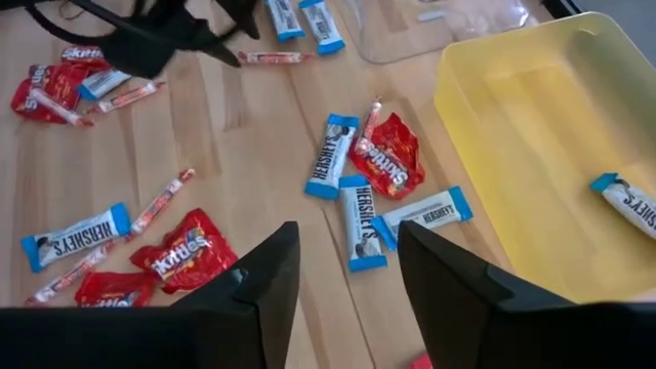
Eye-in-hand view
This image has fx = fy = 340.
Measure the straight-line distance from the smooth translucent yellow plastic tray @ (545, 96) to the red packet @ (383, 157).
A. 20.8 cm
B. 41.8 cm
A
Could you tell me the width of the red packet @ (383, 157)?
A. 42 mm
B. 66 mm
B
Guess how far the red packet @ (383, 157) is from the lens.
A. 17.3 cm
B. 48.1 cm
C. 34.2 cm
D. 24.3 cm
C
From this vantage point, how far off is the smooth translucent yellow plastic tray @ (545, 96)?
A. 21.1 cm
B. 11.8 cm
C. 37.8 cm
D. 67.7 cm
C
